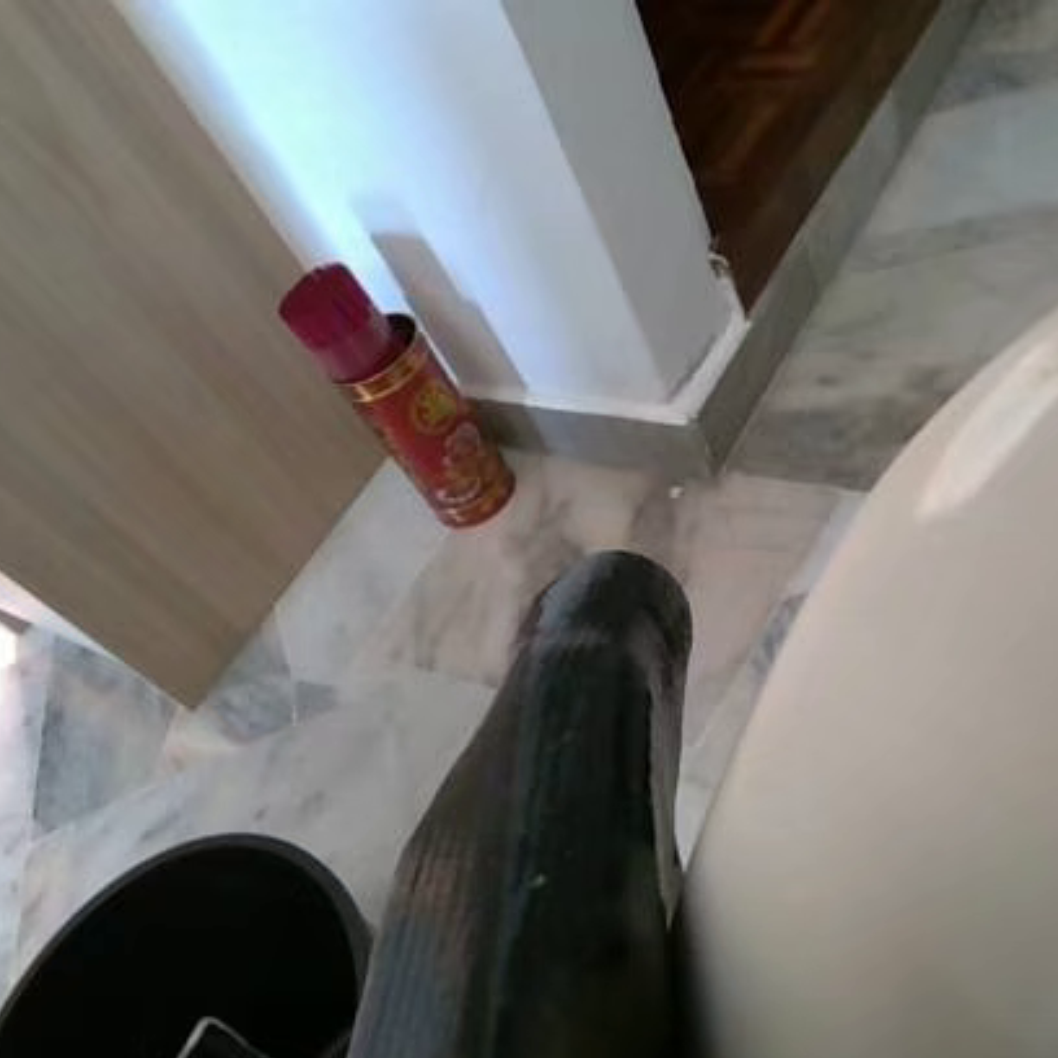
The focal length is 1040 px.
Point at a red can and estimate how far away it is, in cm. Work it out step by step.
Position in the image: (372, 351)
Edges: (312, 274), (497, 511)
Size in the image = sqrt((497 - 312)^2 + (511 - 274)^2) = 301 px
True size: about 31.6 cm
Depth = focal length * true size / size in the image = 1040 * 31.6 / 301 = 109.2 cm
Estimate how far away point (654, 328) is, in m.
0.990
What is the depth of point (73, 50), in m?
0.923
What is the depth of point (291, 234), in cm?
110.9
